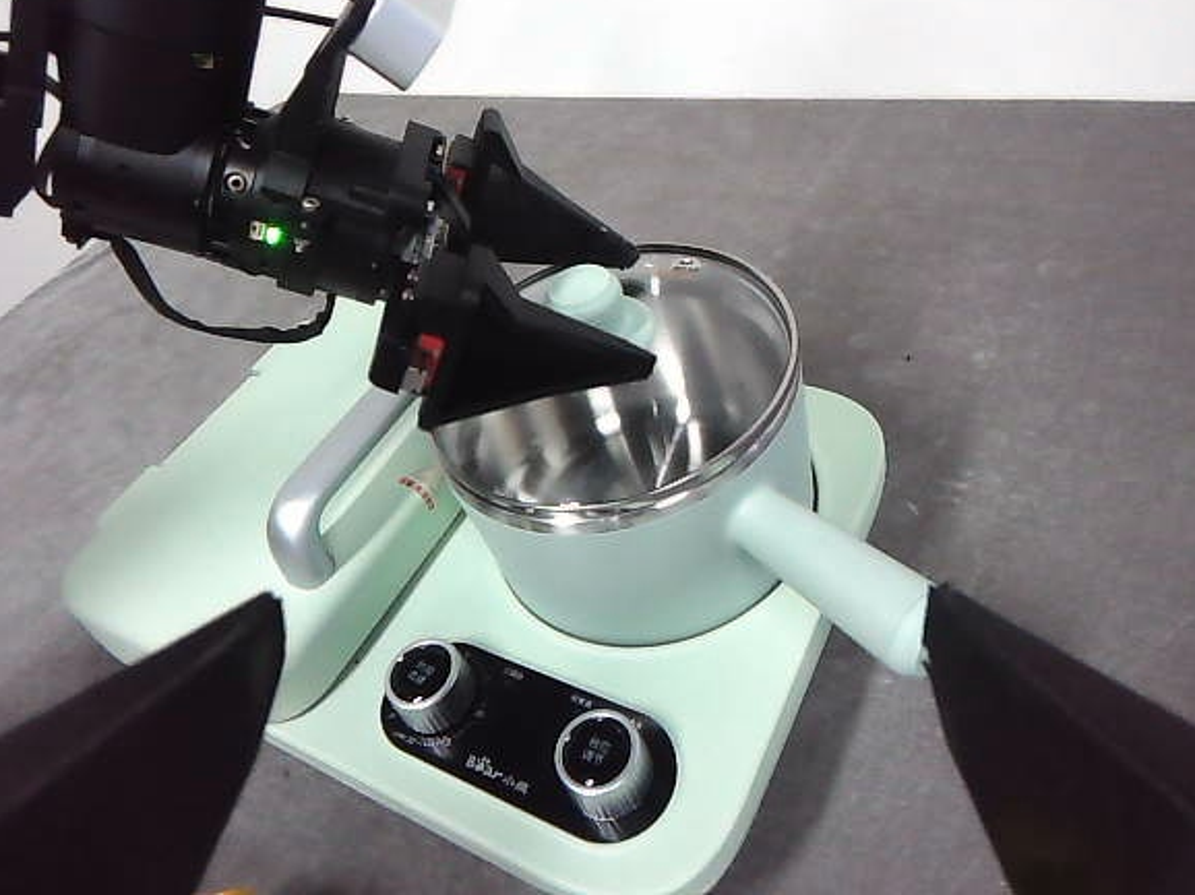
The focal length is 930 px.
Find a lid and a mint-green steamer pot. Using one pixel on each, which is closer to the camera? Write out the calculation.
Lid: at (718, 346), depth ≈ 40.8 cm
Mint-green steamer pot: at (639, 511), depth ≈ 33.1 cm
Depths: 33.1 < 40.8
Closer: mint-green steamer pot
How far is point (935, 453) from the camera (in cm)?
48.8
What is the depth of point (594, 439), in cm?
40.9
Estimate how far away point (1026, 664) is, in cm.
9.8
